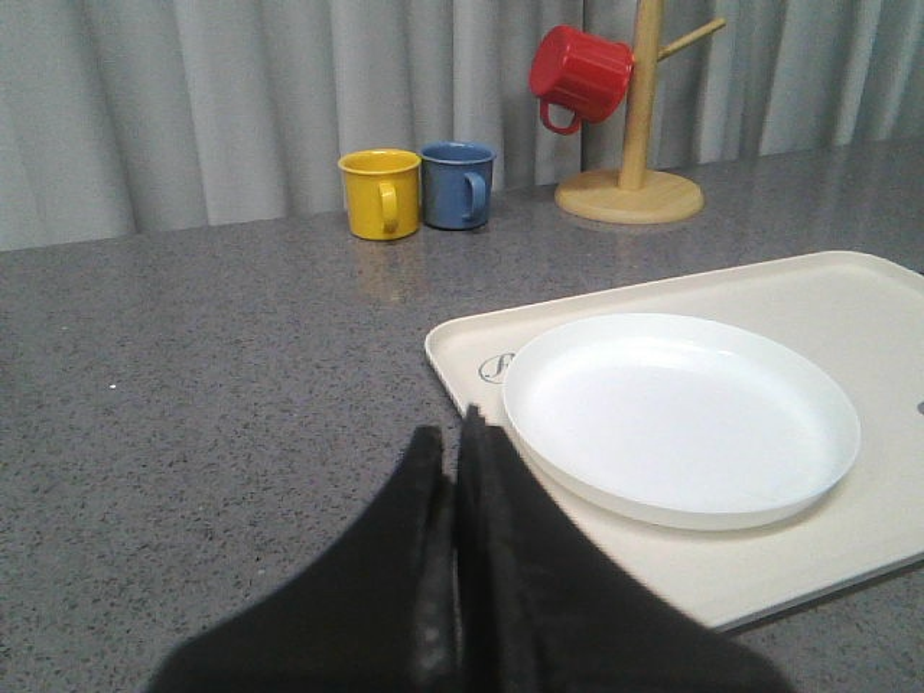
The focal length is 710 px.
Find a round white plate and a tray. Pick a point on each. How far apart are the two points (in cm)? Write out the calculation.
Round white plate: pixel (685, 422), depth ≈ 39.4 cm
Tray: pixel (848, 309), depth ≈ 51.4 cm
Difference across the image ≈ 16.6 cm
Depth difference = 51.4 - 39.4 = 12.0 cm
Distance = sqrt(difference across the image^2 + depth difference^2) = sqrt(16.6^2 + 12.0^2) = 20.5 cm
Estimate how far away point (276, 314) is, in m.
0.533
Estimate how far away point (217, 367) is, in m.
0.464
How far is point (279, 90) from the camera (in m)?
0.684
